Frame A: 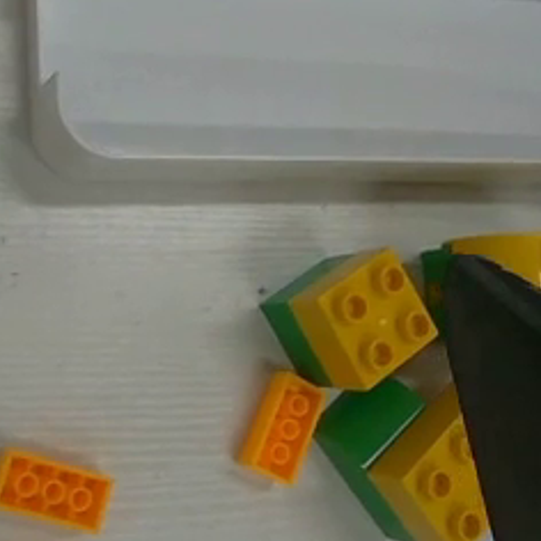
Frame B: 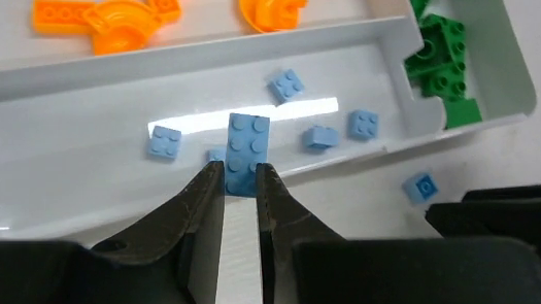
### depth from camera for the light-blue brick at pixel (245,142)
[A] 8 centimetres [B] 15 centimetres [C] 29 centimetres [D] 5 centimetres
B

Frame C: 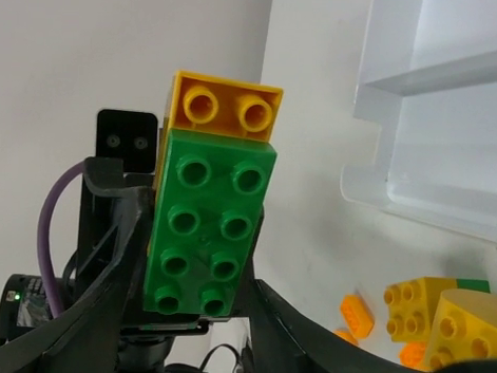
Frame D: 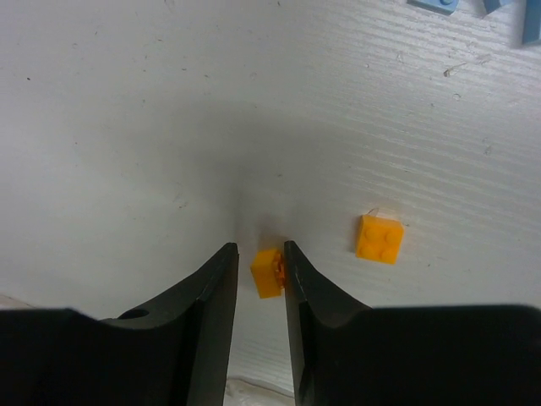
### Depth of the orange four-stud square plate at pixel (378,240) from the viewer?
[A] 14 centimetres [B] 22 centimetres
A

